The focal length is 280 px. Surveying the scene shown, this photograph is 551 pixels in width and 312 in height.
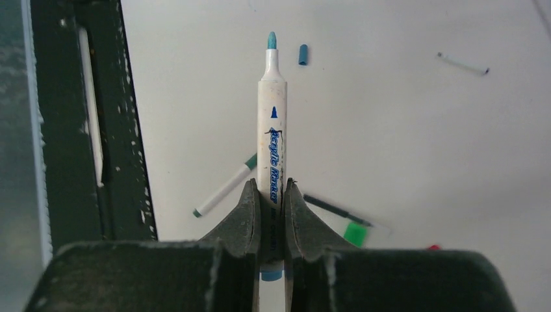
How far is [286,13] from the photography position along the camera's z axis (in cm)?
44.6

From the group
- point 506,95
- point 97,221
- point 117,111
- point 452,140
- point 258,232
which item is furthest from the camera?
point 506,95

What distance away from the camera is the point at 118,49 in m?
0.403

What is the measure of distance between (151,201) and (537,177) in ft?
1.866

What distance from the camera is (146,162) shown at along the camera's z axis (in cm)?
37.3

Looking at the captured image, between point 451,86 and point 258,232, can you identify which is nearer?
point 258,232

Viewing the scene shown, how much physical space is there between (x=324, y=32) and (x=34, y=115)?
429mm

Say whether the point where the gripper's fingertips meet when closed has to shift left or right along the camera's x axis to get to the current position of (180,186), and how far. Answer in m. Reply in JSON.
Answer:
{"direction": "left", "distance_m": 0.127}

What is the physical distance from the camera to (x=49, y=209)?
344 mm

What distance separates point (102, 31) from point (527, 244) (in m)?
0.693

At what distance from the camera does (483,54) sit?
0.468 meters

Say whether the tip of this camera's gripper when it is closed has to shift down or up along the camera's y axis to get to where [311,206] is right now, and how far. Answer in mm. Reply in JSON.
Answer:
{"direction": "down", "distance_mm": 51}

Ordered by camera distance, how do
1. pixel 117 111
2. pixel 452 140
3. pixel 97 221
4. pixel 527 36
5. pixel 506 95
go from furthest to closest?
pixel 527 36 → pixel 506 95 → pixel 452 140 → pixel 117 111 → pixel 97 221

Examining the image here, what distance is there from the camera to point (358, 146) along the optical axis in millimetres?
408

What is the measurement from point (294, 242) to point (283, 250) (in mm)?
49

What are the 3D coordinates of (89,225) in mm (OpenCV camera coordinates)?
(-234, 87, 345)

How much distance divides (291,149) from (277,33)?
0.616 ft

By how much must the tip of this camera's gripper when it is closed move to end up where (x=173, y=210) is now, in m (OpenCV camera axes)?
(-0.134, 0.053, 0.214)

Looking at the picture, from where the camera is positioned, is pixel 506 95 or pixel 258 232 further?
pixel 506 95

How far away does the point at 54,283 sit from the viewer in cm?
3.1

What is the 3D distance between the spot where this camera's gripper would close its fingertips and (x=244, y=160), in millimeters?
241

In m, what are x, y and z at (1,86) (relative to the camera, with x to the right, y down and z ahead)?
(-0.369, -0.093, 0.371)

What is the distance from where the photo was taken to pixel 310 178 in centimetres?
39.1

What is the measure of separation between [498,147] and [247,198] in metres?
0.477

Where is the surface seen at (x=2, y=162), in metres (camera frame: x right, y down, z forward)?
(-0.348, 0.008, 0.351)

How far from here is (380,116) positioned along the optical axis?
422 millimetres

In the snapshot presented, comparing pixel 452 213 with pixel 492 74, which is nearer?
pixel 452 213
